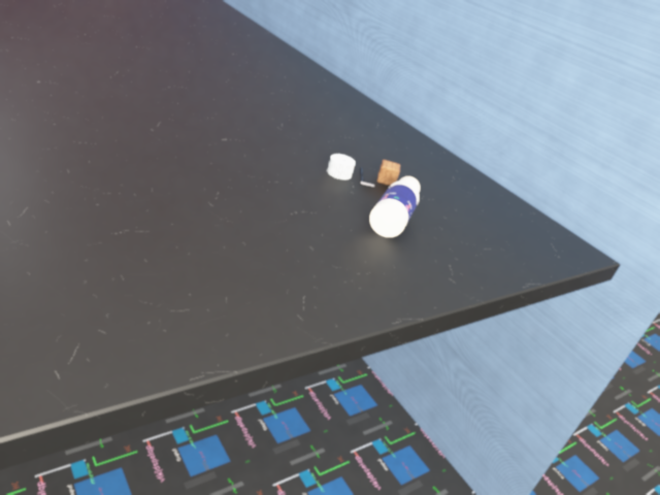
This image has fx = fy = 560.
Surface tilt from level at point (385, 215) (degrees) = 90
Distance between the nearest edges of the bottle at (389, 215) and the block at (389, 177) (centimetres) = 3.3
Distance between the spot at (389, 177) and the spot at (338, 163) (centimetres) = 7.8
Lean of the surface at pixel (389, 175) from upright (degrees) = 0
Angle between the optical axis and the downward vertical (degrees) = 59
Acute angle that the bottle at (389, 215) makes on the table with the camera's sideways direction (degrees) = 70
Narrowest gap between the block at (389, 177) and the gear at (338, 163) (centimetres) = 3.8
